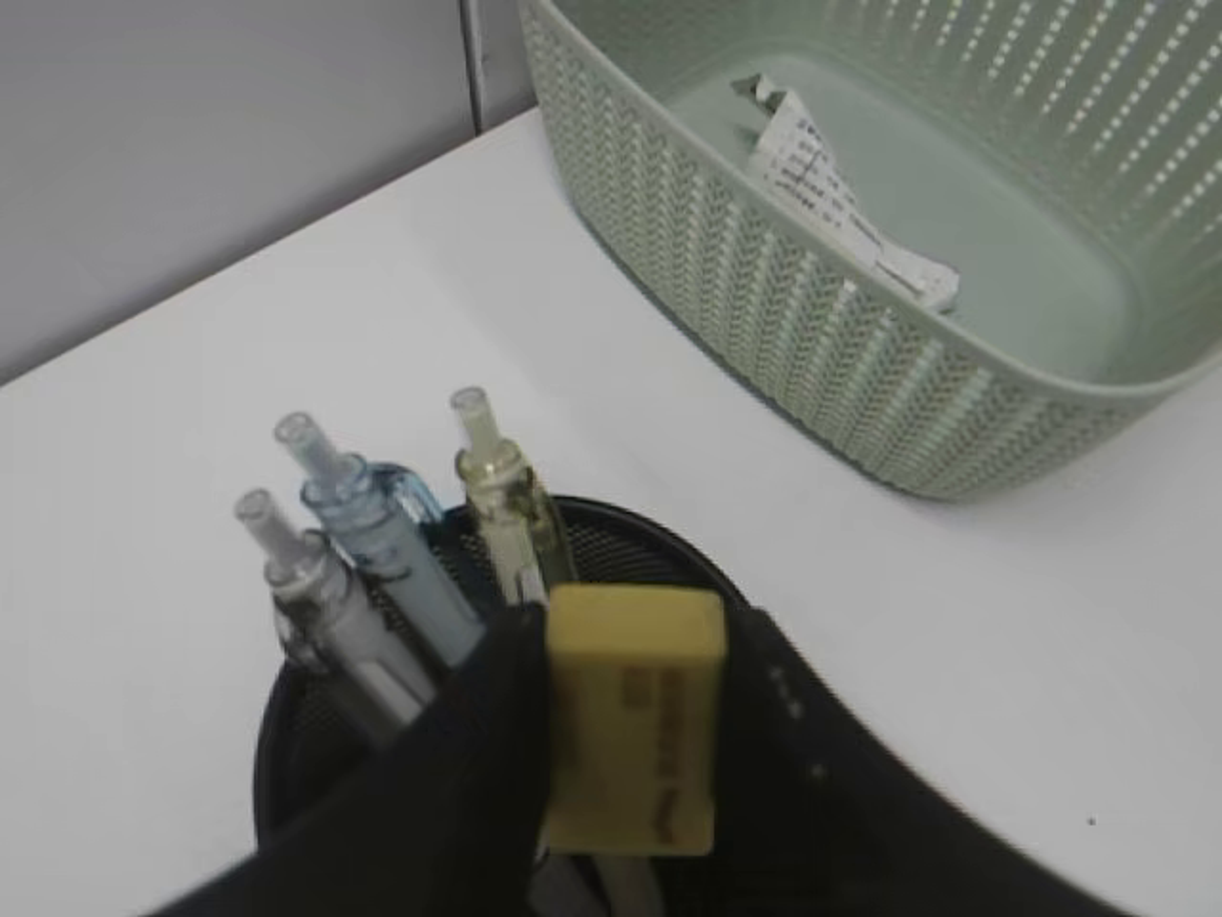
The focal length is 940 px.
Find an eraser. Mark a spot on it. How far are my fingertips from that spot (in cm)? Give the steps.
Where the fingertips would meet: pixel (629, 673), depth ~ 12.0 cm
Eraser: pixel (634, 650), depth ~ 10.4 cm
Ahead = object depth - fingertip depth = 10.4 - 12.0 = -1.6 cm
Right of the fingertips ~ 0.0 cm
Down from the fingertips ~ -0.7 cm
Distance = sqrt(ahead**2 + right**2 + down**2) = sqrt((-1.6)**2 + 0.0**2 + (-0.7)**2) = 1.7 cm
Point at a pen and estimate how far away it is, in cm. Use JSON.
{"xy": [358, 497], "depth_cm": 13.7}
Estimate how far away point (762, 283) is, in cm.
23.0
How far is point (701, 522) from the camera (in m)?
0.27
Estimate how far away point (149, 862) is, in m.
0.22
